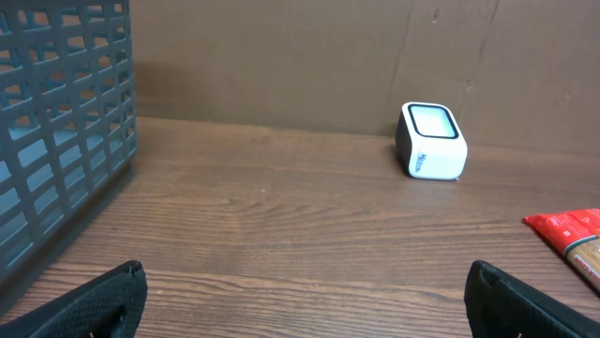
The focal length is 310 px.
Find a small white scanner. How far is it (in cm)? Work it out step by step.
Pixel: (431, 141)
Edge pixels: (396, 141), (465, 141)
Apparent span = 465 − 396 = 69 px
Actual span ≈ 10.9 cm
Depth = focal length × actual span / apparent span = 310 × 10.9 / 69 = 49.0 cm
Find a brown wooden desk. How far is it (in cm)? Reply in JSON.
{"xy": [281, 221], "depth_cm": 37.0}
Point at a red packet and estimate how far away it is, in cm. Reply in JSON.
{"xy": [572, 236], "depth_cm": 34.6}
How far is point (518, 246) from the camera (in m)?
0.36
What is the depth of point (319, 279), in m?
0.30
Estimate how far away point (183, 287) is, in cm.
27.8
